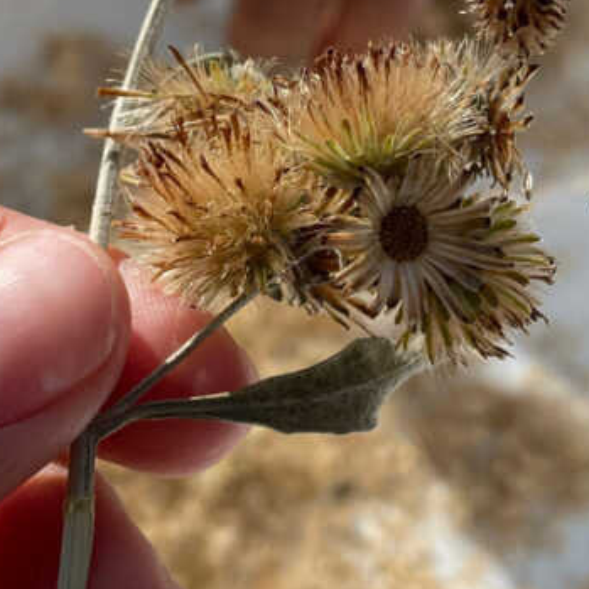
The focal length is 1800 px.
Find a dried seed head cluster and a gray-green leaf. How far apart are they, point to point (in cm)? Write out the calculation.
Dried seed head cluster: at (346, 191), depth ≈ 14.8 cm
Gray-green leaf: at (308, 392), depth ≈ 15.9 cm
Gap in the image plane ≈ 1.7 cm
Depth gap = 15.9 - 14.8 = 1.1 cm
Total distance = sqrt(gap in the image plane^2 + depth gap^2) = sqrt(1.7^2 + 1.1^2) = 2.0 cm
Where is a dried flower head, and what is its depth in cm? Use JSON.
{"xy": [441, 262], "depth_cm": 14.4}
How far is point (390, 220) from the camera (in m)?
0.144
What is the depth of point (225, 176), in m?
0.151
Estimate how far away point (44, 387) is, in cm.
16.4
